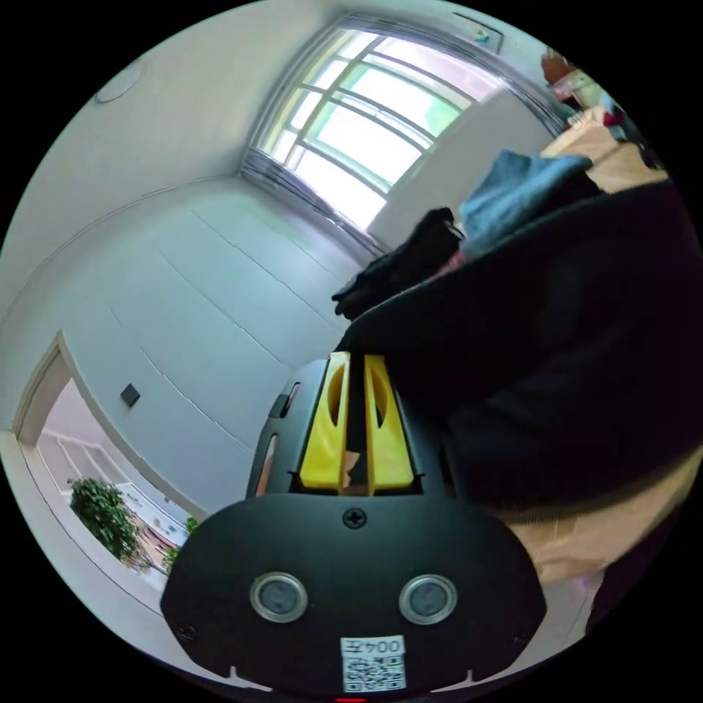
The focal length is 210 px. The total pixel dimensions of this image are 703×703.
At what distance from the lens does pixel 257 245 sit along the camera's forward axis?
206.3 centimetres

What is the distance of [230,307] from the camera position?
5.343 feet

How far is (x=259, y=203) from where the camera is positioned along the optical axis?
235.6 centimetres

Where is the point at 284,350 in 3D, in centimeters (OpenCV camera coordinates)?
(-61.5, -6.9, 177.9)

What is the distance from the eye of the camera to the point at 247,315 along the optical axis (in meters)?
1.705

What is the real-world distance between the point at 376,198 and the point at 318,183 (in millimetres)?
930

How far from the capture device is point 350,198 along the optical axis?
8.226ft

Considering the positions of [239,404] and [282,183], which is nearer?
[239,404]

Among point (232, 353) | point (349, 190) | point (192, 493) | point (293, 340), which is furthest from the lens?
point (349, 190)

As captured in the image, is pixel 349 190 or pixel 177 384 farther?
pixel 349 190

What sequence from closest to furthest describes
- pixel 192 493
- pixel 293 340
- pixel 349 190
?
1. pixel 192 493
2. pixel 293 340
3. pixel 349 190

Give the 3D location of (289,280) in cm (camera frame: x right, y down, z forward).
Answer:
(-70.8, -86.5, 213.3)

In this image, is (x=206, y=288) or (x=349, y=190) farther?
(x=349, y=190)

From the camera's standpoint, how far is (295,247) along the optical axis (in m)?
2.389

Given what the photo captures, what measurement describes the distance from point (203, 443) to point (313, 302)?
1.698 metres

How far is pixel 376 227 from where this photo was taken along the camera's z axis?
8.705ft

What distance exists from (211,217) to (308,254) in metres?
1.363

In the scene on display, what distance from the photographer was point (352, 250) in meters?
2.932

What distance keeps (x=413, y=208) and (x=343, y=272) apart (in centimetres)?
131.5

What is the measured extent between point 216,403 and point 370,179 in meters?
3.292

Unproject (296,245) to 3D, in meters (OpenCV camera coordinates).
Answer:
(-0.740, -1.471, 2.414)

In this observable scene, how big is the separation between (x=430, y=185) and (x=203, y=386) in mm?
3269

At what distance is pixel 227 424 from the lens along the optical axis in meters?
1.279
